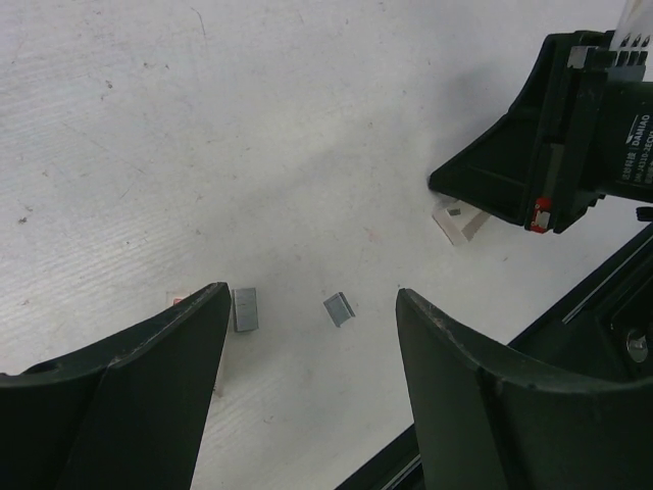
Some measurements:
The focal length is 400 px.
After going 290 millimeters forward, am I still short of the small whitish scrap at (456, 219)?
=> no
What lateral correction lines the TCP up with the small whitish scrap at (456, 219)? Use mm.
=> right 102 millimeters
